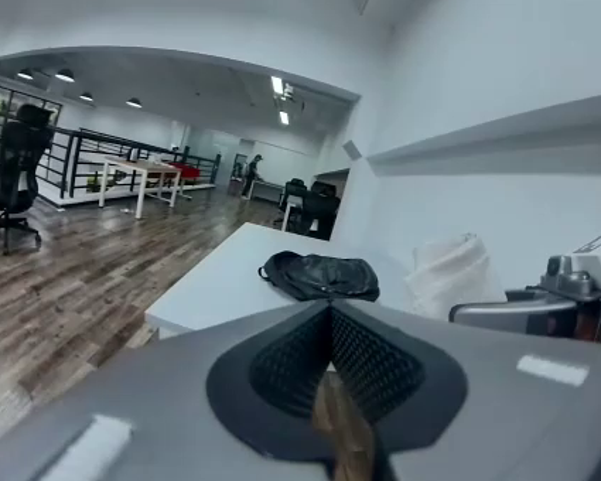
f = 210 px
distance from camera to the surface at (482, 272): 14.1 centimeters
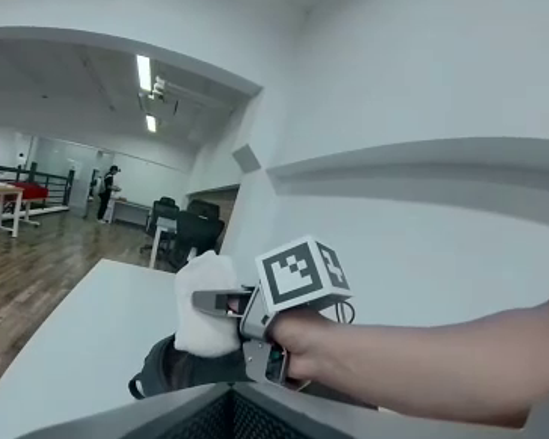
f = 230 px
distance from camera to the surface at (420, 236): 79.1 centimeters
